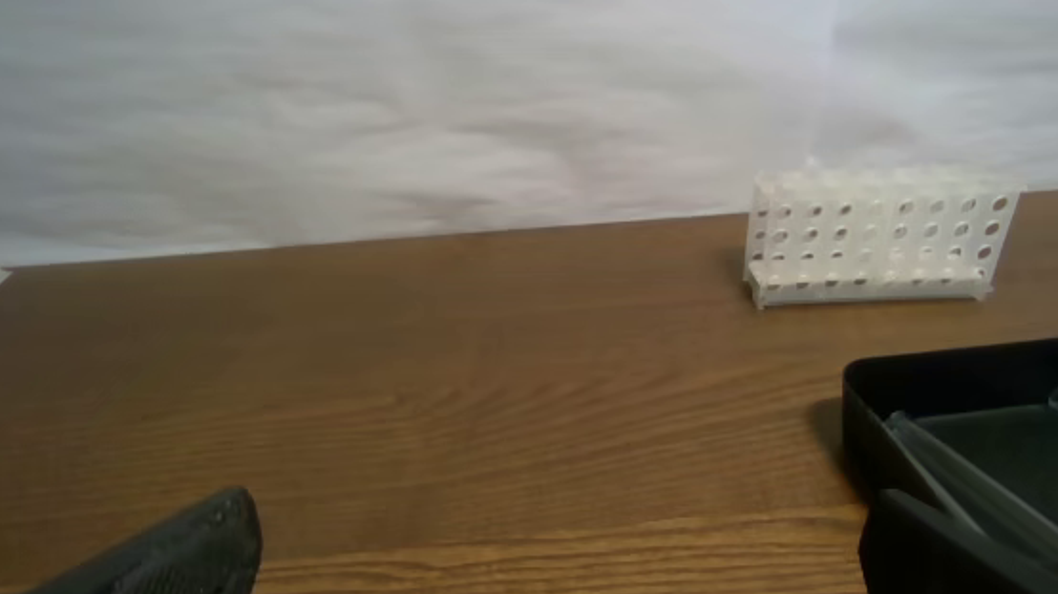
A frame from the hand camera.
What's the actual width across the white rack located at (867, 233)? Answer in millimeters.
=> 98 mm
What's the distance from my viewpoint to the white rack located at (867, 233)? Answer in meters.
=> 0.454 m
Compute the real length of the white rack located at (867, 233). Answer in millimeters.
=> 189 mm
